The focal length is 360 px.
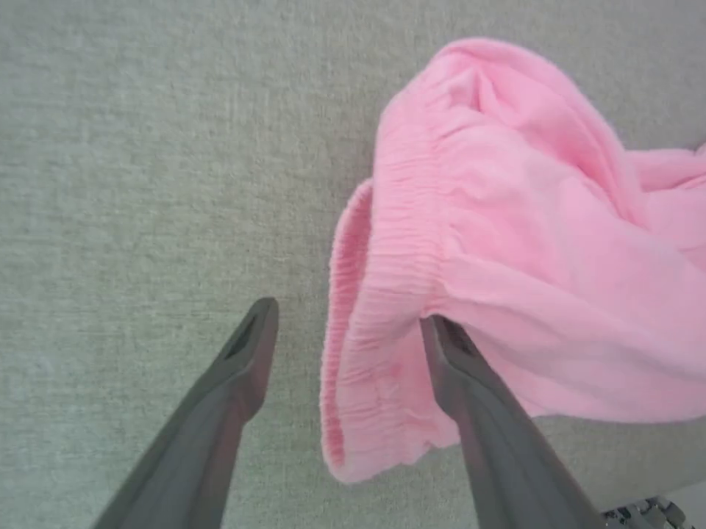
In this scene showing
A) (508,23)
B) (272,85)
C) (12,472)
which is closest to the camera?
(12,472)

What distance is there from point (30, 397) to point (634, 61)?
34.4 centimetres

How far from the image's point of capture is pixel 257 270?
133 millimetres

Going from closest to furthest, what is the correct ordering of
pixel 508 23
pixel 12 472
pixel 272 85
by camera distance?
pixel 12 472 → pixel 272 85 → pixel 508 23

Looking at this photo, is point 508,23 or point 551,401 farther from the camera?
point 508,23

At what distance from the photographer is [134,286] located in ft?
0.40

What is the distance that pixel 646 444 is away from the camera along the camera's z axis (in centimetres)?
19.1

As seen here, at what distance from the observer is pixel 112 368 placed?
0.12m

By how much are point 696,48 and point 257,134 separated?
0.33 m

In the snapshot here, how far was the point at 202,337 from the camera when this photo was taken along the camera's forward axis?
0.12m

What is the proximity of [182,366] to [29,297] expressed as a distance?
5.0 cm

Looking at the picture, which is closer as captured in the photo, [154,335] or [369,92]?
[154,335]

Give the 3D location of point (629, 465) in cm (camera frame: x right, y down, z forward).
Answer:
(15.5, 11.3, 18.6)

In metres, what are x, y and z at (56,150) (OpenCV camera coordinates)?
(-0.096, -0.037, 0.119)

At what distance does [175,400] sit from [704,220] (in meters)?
0.27

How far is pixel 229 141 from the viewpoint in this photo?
0.14m

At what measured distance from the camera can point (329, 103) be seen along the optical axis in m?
0.15

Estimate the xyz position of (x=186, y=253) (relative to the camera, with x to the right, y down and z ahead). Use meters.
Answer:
(-0.057, -0.004, 0.126)

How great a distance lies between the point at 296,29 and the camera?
0.495 feet

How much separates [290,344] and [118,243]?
6.6cm

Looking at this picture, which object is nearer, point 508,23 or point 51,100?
point 51,100

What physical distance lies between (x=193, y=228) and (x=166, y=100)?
4.7 centimetres

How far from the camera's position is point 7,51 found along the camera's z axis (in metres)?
0.12
